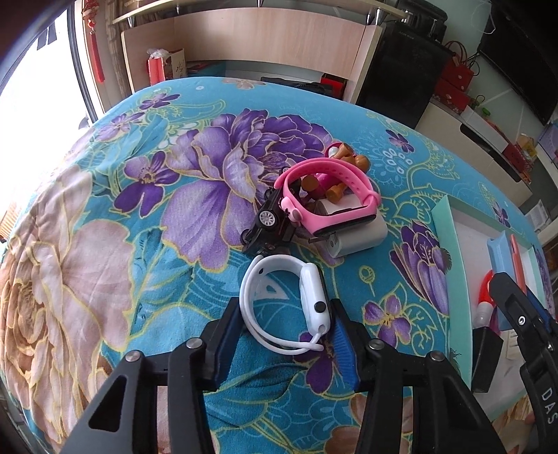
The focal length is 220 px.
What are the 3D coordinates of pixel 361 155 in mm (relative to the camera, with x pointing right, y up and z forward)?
(67, 78, 163)

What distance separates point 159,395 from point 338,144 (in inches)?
9.43

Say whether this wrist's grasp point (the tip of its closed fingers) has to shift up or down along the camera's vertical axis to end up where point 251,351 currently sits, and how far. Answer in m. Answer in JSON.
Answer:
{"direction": "down", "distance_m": 0.028}

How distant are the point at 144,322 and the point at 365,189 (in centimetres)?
16.9

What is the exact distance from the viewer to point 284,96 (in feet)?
0.856

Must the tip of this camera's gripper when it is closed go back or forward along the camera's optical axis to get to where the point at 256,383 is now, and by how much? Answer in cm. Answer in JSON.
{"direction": "back", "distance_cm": 2.4}

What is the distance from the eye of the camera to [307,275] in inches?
4.40

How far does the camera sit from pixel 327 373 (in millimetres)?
114

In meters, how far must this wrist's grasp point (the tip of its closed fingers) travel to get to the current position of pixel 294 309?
0.009

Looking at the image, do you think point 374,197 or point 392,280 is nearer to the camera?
point 374,197

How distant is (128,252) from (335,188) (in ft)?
0.520

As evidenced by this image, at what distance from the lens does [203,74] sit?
96.5 cm

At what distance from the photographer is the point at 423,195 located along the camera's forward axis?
20.4 cm

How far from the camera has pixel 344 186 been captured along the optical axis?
0.146m

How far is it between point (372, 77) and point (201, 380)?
1265mm

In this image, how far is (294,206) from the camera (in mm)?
123

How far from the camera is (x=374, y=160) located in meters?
0.214

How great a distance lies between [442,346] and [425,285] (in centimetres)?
5.7

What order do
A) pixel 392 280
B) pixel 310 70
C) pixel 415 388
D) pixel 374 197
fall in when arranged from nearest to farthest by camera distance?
1. pixel 415 388
2. pixel 374 197
3. pixel 392 280
4. pixel 310 70

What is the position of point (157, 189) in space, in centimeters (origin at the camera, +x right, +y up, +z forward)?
(-11.1, 5.0, 16.0)

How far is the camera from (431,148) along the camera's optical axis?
0.837 feet

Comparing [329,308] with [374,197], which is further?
[374,197]

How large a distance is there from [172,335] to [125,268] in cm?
6.2

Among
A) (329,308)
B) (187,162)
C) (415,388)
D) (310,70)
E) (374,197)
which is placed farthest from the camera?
(310,70)

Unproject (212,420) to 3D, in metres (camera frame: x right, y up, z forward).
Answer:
(-0.042, -0.103, 0.091)

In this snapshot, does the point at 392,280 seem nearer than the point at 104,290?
No

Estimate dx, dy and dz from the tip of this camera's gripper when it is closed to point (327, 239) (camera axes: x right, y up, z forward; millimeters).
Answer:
(33, 40, 22)
